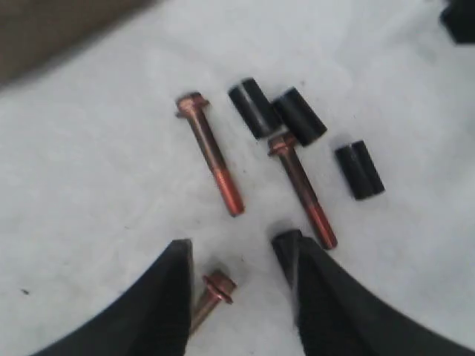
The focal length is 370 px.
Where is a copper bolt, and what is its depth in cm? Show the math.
Location: (191, 103)
Endpoints: (186, 95), (242, 201)
Span in the image = √((242 − 186)² + (201 − 95)²) = 120 px
True span ≈ 6.9 cm
Depth = focal length × true span ÷ span in the image = 370 × 6.9 ÷ 120 = 21.3 cm
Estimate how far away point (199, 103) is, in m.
0.211
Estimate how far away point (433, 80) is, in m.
0.257
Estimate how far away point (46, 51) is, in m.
0.199
